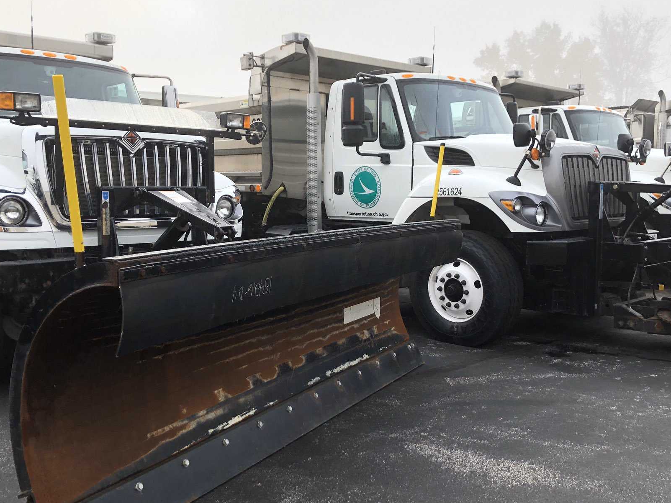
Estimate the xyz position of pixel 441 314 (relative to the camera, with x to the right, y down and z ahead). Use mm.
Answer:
(948, 569, 5911)

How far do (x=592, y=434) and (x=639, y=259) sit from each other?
1972 mm

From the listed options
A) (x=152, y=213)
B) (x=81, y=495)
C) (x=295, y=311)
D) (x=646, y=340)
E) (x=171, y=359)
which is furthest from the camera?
(x=646, y=340)

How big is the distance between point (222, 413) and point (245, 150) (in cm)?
481

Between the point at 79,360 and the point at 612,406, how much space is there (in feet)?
11.0

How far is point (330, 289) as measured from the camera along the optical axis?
3.54 metres

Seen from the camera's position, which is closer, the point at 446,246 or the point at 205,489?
the point at 205,489

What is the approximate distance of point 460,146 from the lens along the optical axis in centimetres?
612

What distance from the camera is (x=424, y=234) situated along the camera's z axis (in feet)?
14.8

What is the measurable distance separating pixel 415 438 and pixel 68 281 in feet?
7.42

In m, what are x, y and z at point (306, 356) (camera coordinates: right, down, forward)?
(-0.18, 0.64, 3.97)

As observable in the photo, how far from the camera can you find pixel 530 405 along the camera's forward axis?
437 cm

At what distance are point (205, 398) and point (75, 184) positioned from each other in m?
1.21

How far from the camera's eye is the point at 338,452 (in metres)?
3.60

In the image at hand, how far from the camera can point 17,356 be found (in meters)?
2.51

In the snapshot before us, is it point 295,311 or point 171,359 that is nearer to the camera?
point 171,359

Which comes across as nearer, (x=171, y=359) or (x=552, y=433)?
(x=171, y=359)

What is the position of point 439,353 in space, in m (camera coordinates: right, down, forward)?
(0.89, 0.87, 5.61)

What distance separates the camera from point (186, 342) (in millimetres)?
3219

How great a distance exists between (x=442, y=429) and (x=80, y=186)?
282cm

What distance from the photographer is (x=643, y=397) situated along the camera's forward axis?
179 inches

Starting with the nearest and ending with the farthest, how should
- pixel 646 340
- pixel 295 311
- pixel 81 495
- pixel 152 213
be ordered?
pixel 81 495 < pixel 295 311 < pixel 152 213 < pixel 646 340

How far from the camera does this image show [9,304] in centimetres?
445
